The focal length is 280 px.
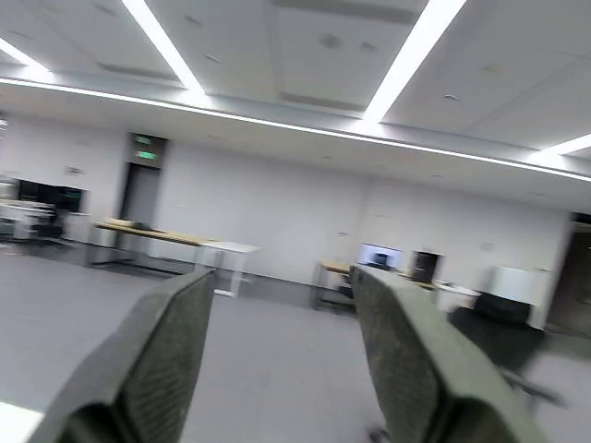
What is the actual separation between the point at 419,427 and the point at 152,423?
0.055 metres

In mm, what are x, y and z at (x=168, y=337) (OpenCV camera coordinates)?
(-28, 22, 64)

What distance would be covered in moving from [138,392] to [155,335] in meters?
0.011

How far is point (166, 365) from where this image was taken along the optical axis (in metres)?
0.063

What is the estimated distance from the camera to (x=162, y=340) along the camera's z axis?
0.202ft

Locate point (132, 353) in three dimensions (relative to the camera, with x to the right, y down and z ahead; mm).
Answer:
(-31, 22, 54)

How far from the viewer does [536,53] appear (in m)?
1.858

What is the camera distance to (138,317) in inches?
2.50

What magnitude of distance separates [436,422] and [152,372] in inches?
2.20

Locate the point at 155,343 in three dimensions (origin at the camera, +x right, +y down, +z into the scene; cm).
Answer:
(-2.9, 2.1, 5.8)

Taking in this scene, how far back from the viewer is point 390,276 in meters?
0.084

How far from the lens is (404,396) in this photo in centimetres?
6.3

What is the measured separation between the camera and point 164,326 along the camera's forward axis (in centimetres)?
6.3

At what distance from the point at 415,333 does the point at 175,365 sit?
0.182 ft

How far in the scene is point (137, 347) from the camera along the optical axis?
0.055 meters

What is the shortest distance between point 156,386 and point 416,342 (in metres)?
0.056

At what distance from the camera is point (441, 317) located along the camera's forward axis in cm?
6.5
